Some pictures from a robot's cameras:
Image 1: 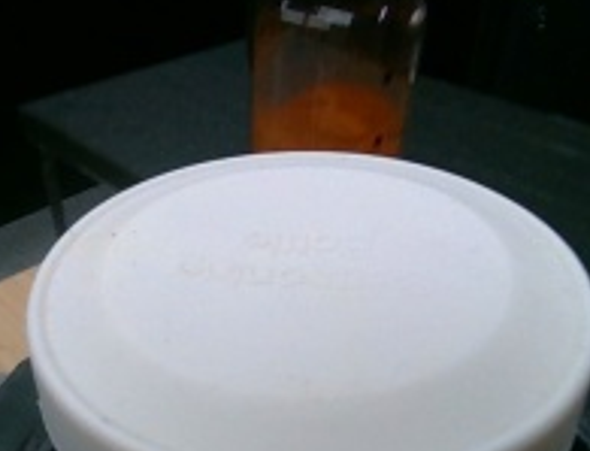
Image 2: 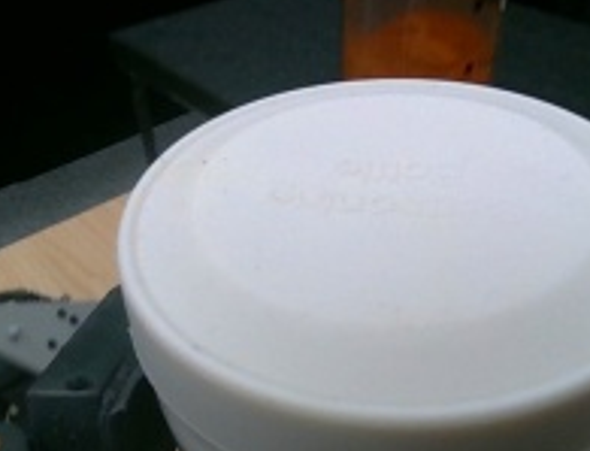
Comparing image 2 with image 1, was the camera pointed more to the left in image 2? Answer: Yes
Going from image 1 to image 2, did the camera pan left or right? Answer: Left
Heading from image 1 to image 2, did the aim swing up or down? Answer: Down
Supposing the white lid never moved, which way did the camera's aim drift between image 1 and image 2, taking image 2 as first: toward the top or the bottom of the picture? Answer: The top
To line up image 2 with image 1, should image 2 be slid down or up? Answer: Down
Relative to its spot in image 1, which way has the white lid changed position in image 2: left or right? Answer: Right
